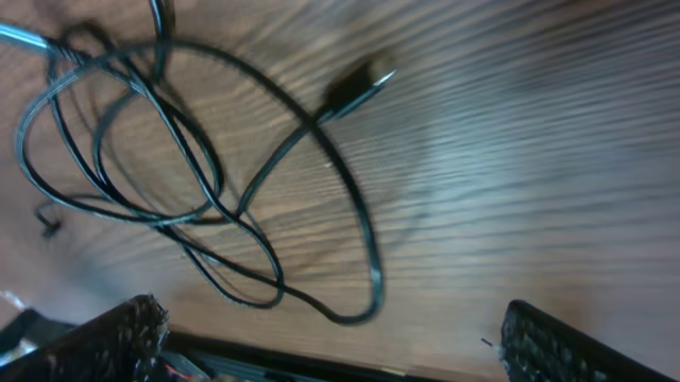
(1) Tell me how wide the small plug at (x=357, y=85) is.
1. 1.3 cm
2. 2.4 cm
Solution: 1.
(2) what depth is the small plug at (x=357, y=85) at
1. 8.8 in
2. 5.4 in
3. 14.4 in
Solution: 2.
